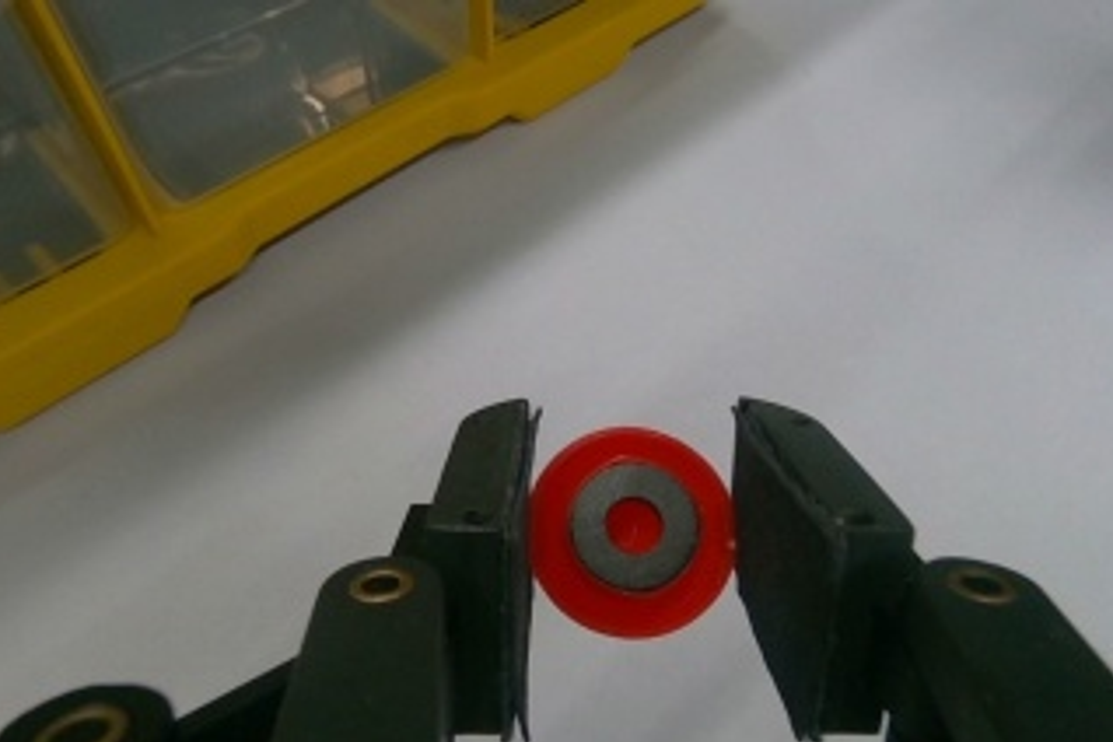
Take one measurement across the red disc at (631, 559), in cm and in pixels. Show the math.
Real span ≈ 2.4 cm
Edge pixels: (631, 428), (631, 635)
Span in pixels = 635 - 428 = 207 px
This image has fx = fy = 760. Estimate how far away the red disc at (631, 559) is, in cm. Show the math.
Depth = focal length × real span / span in pixels = 760 × 2.4 / 207 = 8.8 cm
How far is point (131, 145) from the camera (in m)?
0.19
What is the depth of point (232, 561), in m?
0.18
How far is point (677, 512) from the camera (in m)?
0.09
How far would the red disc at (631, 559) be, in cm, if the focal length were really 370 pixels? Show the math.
Depth = focal length × real span / span in pixels = 370 × 2.4 / 207 = 4.3 cm
